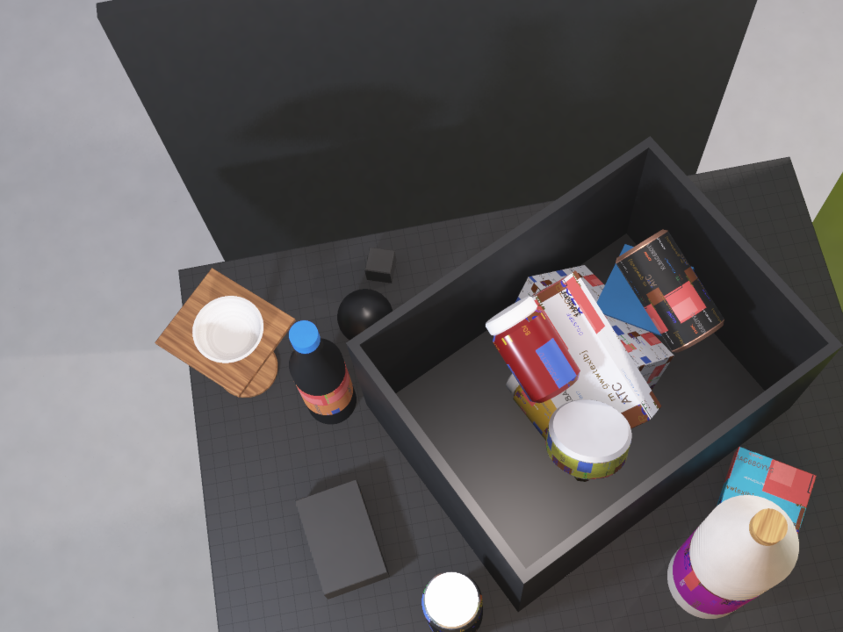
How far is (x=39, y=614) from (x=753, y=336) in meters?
1.49

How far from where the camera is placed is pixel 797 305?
1.17 meters

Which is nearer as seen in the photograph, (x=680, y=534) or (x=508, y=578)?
(x=508, y=578)

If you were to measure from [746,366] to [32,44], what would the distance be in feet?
6.29

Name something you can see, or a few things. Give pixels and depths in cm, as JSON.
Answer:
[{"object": "jar", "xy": [533, 350], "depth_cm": 117.4}, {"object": "ball", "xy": [361, 312], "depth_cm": 136.1}]

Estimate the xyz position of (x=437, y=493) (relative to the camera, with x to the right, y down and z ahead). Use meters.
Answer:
(0.018, 0.198, 1.284)

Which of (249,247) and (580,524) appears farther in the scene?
(249,247)

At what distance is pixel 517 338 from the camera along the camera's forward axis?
1174 millimetres

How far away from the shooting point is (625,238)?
4.747 feet

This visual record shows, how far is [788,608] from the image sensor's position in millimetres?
1278

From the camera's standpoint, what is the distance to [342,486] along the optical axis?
4.318ft

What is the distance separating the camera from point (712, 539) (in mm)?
1069

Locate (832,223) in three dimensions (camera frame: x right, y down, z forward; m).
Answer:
(0.586, -0.132, 1.646)

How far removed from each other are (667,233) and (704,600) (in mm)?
386

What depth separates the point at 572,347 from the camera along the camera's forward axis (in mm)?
1217

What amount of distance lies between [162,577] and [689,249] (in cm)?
130.5

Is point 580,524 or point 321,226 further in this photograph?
point 321,226

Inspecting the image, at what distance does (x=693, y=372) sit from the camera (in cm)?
137.9
